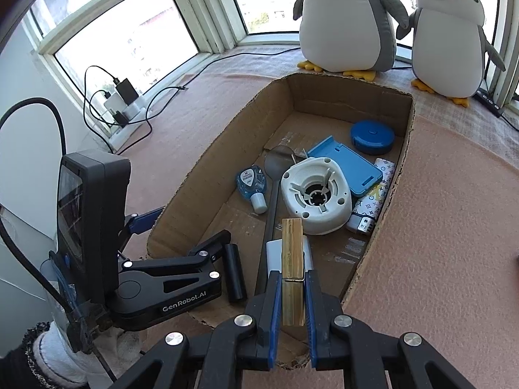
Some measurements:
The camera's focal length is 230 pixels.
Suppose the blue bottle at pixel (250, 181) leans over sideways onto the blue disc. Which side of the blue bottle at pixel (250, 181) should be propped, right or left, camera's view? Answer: right
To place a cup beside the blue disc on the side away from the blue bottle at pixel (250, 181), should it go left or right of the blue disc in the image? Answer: right
